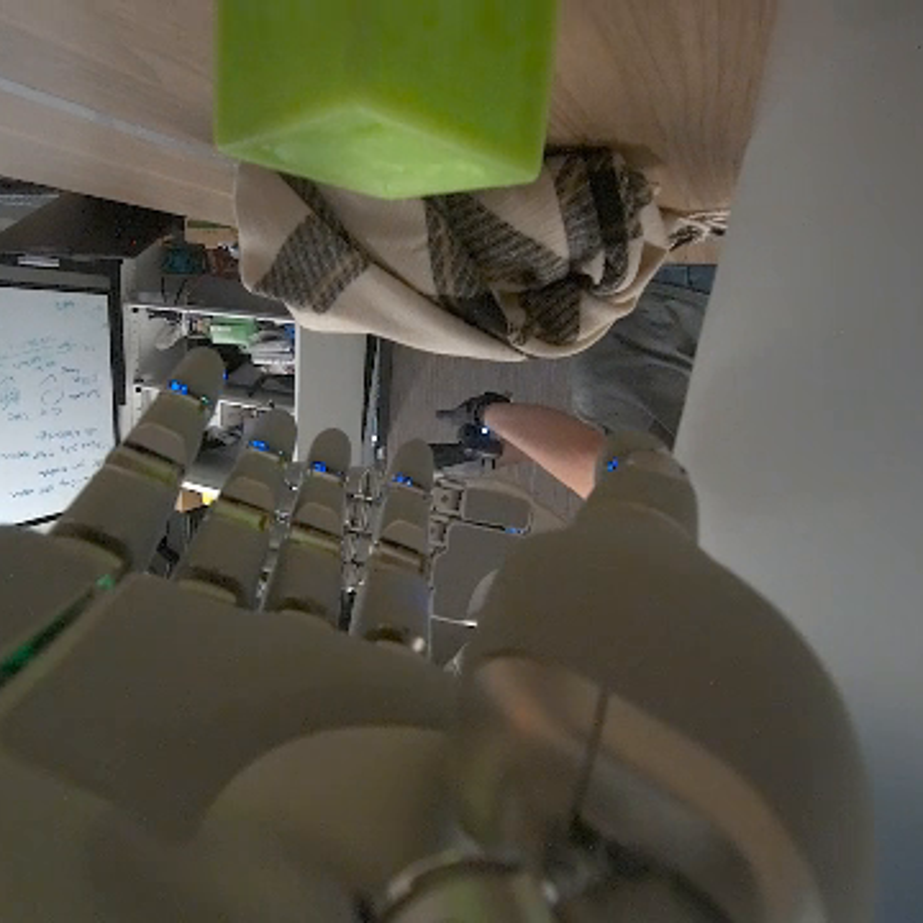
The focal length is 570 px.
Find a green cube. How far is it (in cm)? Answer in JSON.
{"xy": [383, 93], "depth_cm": 9.9}
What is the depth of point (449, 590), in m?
0.357
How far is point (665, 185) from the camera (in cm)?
36.0
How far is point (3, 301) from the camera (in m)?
1.577
